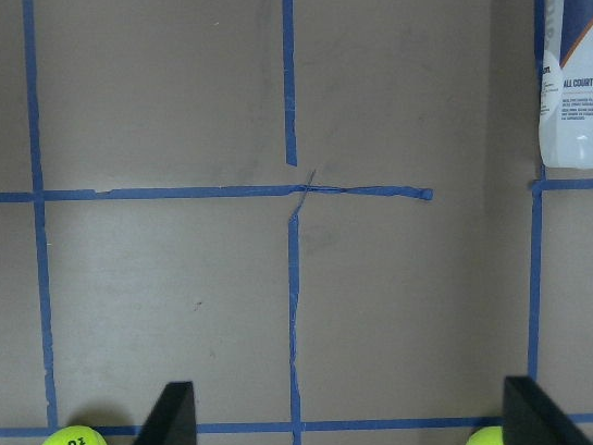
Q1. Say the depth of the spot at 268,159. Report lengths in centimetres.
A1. Maybe 48.3 cm.

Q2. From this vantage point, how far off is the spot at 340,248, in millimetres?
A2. I'd say 491 mm.

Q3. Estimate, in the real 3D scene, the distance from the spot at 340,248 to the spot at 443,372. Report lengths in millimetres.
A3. ~162 mm

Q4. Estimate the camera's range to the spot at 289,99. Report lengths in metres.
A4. Close to 0.478 m.

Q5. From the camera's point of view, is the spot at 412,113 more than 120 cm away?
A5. no

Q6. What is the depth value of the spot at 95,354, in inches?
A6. Roughly 19.8 in.

